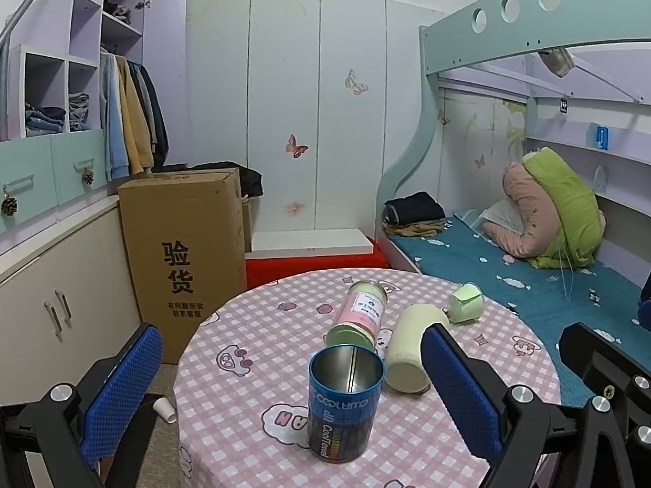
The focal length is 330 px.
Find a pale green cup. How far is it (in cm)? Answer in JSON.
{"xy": [411, 354], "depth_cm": 33.5}
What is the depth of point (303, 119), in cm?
174.9
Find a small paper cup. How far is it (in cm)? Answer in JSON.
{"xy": [167, 409], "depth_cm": 108.9}
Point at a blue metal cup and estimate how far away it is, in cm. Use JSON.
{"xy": [344, 406], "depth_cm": 23.5}
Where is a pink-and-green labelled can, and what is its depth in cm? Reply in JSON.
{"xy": [356, 317], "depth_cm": 41.3}
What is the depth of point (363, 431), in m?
0.254
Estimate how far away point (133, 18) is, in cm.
138.1
